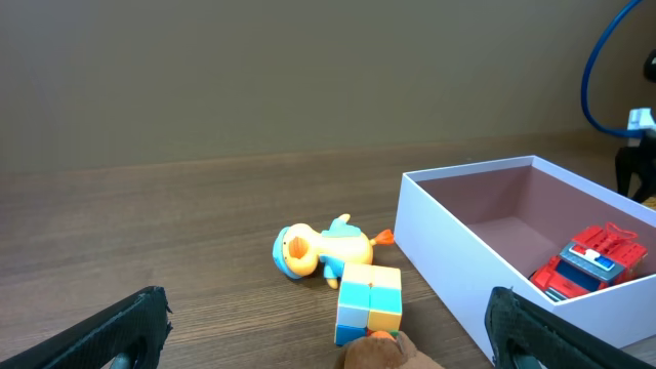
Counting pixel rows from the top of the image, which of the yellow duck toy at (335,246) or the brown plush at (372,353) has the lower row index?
the yellow duck toy
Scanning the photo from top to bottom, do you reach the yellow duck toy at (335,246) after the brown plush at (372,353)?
no
